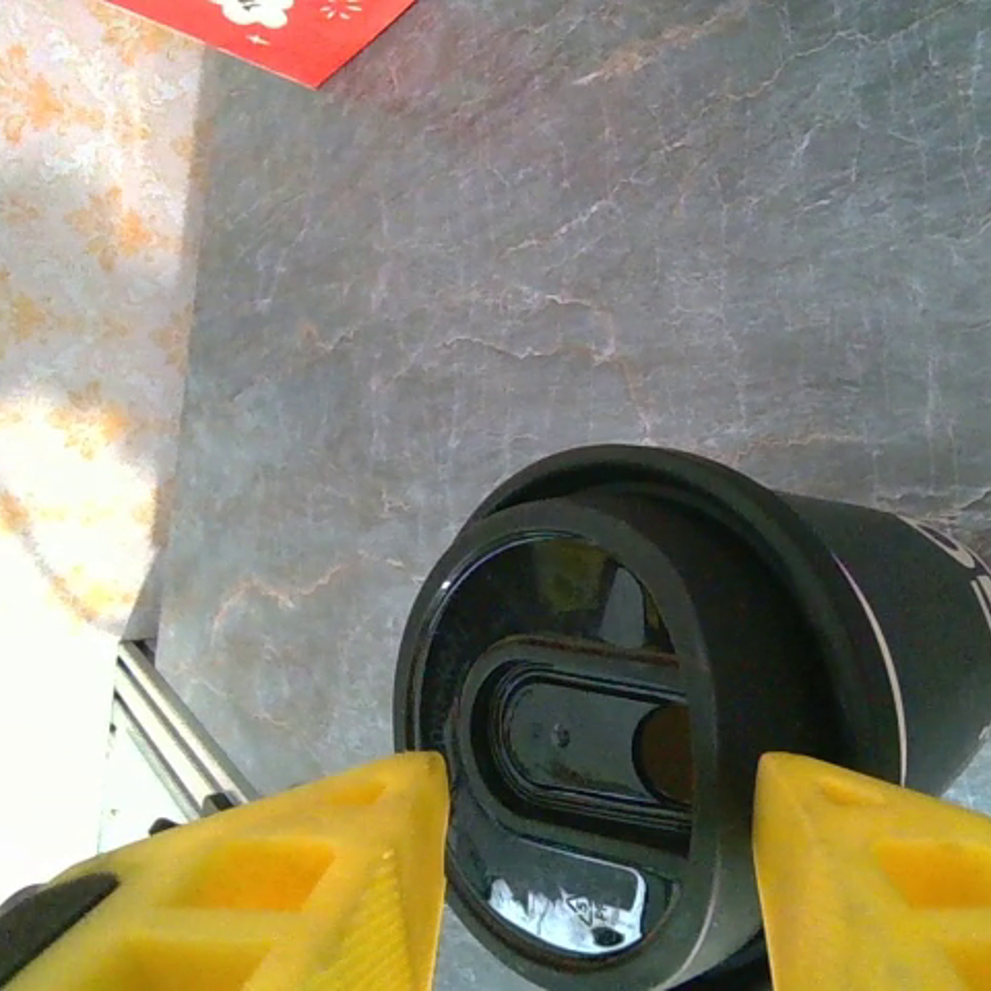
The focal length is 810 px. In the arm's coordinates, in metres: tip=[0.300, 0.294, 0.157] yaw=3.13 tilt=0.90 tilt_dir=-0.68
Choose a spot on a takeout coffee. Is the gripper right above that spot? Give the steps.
Takeout coffee: at (864, 620)
Going straight down, the gripper lands at: (693, 763)
Error right in the picture ~ 0.014 m
Error up in the picture ~ 0.018 m
Picture right, in the arm's axes = (cos(yaw), sin(yaw)) = (cos(3.13), sin(3.13)) = (-1.000, 0.012)
Picture up, in the arm's axes = (-sin(yaw), cos(yaw)) = (-0.012, -1.000)
Move = error right * picture right + error up * picture up = 0.014 * (-1.000, 0.012) + 0.018 * (-0.012, -1.000) = (-0.014, -0.018) m
Goal = tip + move = (0.300, 0.294) + (-0.014, -0.018) = (0.286, 0.276) m
Distance to move = sqrt((-0.014)**2 + (-0.018)**2) = 0.023 m
Lined up (within 0.02 m)? 0.023 >= 0.02, so no
